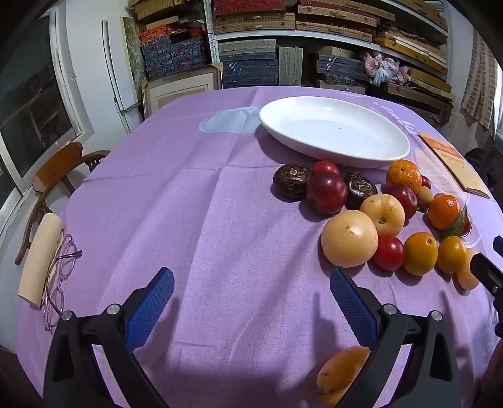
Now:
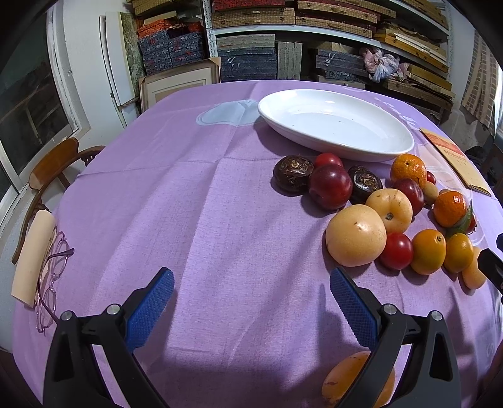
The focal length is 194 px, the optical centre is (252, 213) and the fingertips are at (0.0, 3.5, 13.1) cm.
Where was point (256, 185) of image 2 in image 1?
[257, 191]
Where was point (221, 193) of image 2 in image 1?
[224, 199]
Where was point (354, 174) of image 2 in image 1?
[350, 181]
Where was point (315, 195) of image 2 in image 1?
[312, 201]
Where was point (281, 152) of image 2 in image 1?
[281, 159]
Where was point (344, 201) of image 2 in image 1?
[340, 206]
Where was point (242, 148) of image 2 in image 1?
[243, 156]
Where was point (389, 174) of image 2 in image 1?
[385, 180]
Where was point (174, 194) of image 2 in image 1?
[178, 200]
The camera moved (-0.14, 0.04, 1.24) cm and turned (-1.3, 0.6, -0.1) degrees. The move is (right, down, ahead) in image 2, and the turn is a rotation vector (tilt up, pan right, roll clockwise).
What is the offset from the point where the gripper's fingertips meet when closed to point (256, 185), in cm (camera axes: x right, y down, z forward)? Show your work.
In image 1: (257, 191)
Lens distortion: small
Corrected for the turn = (257, 191) rotated by (1.3, -0.6, 0.1) degrees = (255, 187)
Parallax in y = 187 − 185 = 2 px, too small to triangulate
Depth by eye ≈ 19.9 cm
Right of the camera = (x − centre x) × depth / focal length = (256 − 252) × 19.9 / 194 = 0.4 cm
Down from the camera = (y − centre y) × depth / focal length = (185 − 213) × 19.9 / 194 = -2.9 cm
From the fingertips = (right, down, depth) − fingertips = (0.4, -2.9, 19.9) − (0.0, 3.5, 13.1) = (0.4, -6.4, 6.8) cm
Is that point where the fingertips would close? no
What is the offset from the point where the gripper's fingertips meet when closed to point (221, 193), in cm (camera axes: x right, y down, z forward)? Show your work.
In image 1: (224, 199)
Lens distortion: small
Corrected for the turn = (224, 199) rotated by (1.3, -0.6, 0.1) degrees = (222, 194)
Parallax in x = 222 − 221 = 1 px, too small to triangulate
Depth by eye ≈ 19.3 cm
Right of the camera = (x − centre x) × depth / focal length = (221 − 252) × 19.3 / 194 = -3.1 cm
Down from the camera = (y − centre y) × depth / focal length = (193 − 213) × 19.3 / 194 = -2.0 cm
From the fingertips = (right, down, depth) − fingertips = (-3.1, -2.0, 19.3) − (0.0, 3.5, 13.1) = (-3.1, -5.5, 6.2) cm
Is that point where the fingertips would close? no
